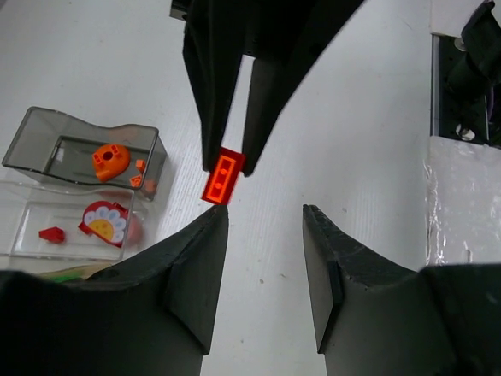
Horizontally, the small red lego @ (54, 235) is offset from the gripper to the left.
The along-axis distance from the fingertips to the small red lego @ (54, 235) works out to 4 in.
